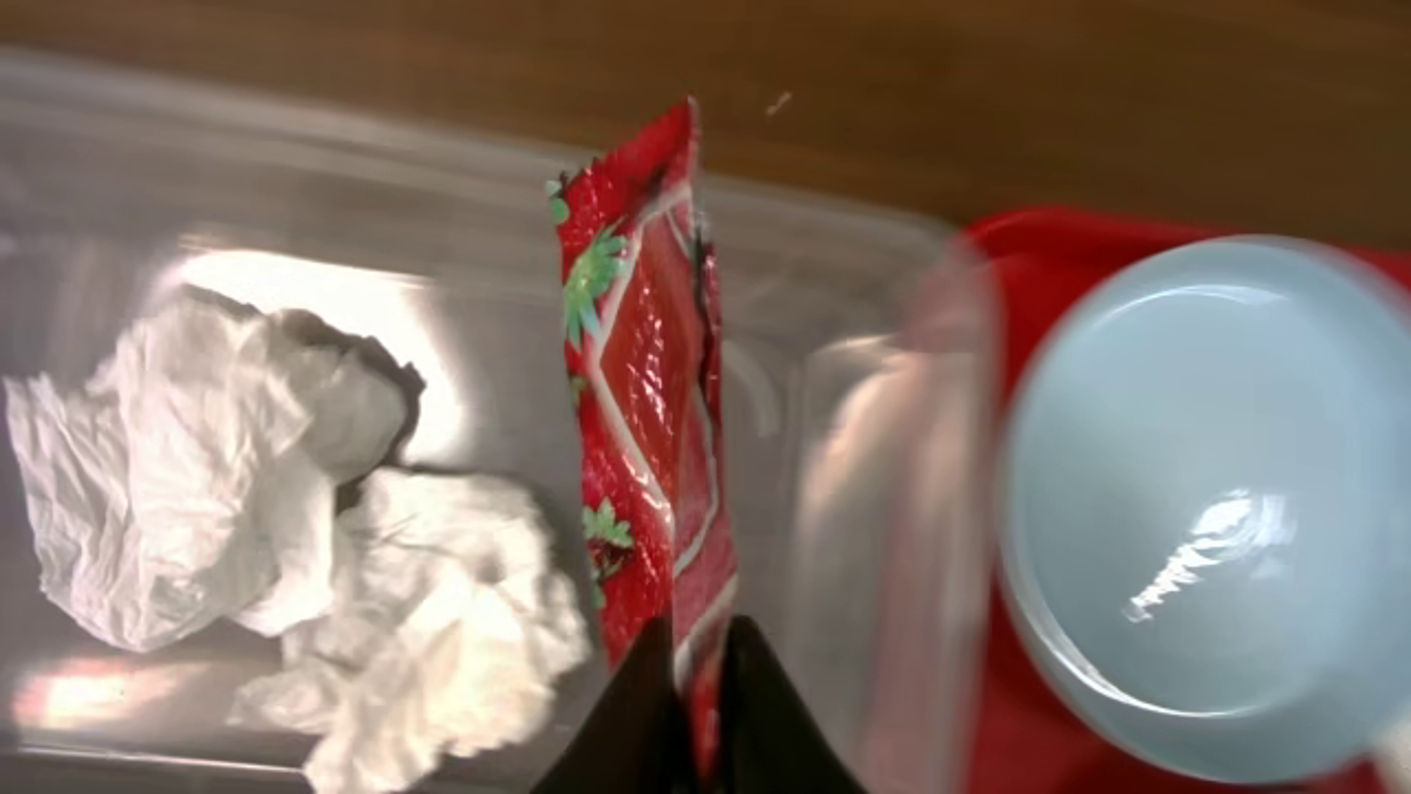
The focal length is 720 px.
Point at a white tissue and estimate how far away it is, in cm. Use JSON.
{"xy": [419, 673], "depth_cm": 20.6}
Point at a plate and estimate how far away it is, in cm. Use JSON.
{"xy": [1207, 455], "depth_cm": 27.1}
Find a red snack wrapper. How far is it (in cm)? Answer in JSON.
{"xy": [640, 256], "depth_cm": 9.3}
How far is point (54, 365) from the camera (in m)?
0.228
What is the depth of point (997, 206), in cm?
26.8
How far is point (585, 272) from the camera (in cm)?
9.9
